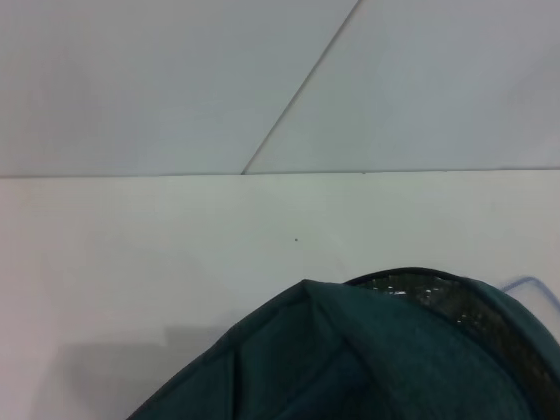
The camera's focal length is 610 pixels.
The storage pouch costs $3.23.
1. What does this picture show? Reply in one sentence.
A dark green fabric item with a black-edged opening rests on a plain white surface.
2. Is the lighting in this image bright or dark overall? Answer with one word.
Bright
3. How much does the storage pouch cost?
The storage pouch costs $3.23.
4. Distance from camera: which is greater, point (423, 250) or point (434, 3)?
point (423, 250)
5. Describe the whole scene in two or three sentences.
A dark teal-green fabric item with a shiny black interior sits at the bottom of the view on a white surface. Behind it is a pale grey area with a thin diagonal line running across it. Part of a thin blue line or cord is visible at the right edge.
